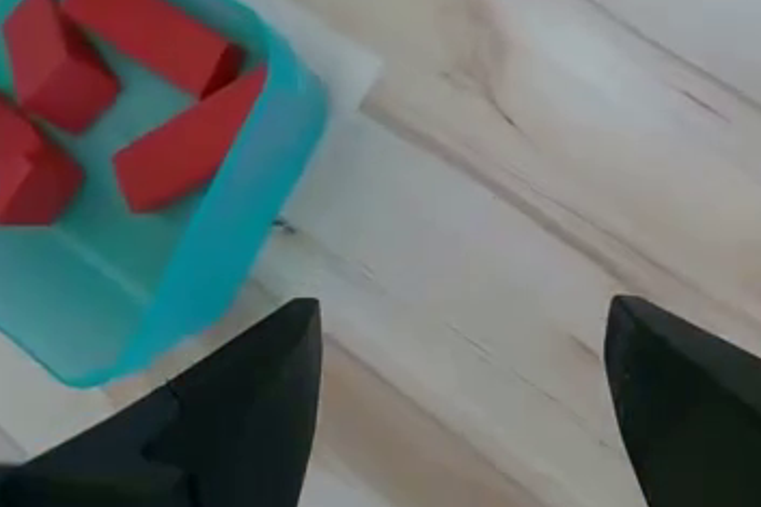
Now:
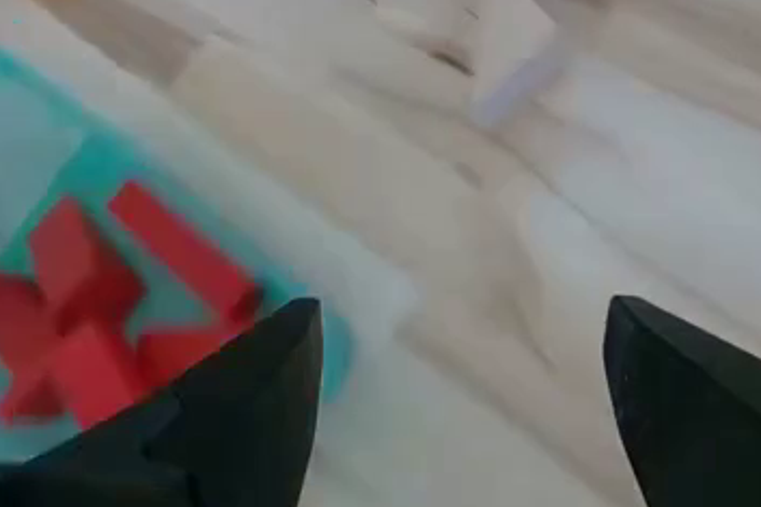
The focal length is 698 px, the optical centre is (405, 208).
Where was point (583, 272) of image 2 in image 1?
[559, 36]
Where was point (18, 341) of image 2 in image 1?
out of view
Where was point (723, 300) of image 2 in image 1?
[702, 54]
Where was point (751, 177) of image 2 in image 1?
out of view
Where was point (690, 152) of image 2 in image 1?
out of view
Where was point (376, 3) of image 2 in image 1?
out of view
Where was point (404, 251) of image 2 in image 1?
[375, 28]
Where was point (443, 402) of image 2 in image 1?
[421, 176]
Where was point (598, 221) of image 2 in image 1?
out of view
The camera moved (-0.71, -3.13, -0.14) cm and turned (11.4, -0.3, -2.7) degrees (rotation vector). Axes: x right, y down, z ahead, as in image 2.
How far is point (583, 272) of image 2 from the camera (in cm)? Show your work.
Match in image 1: (559, 36)
Lens distortion: small
With the camera's turn undone = (559, 36) rotated by (-11.4, 0.3, 2.7) degrees = (563, 185)
Shift in y = 185 - 272 = -87 px
Pixels from centre = 185 - 208 = -23 px
Depth = (focal length * move down - pixels from centre * move ahead) / shift = (698 * (-3.13) - (-23) * (-0.14)) / (-87) = (-2184.74 - 3.22) / (-87) = -2187.96 / (-87) = 25.1 cm
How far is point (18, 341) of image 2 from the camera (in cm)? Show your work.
Match in image 1: out of view, so can't triangulate
Estimated depth ~ 28.0 cm
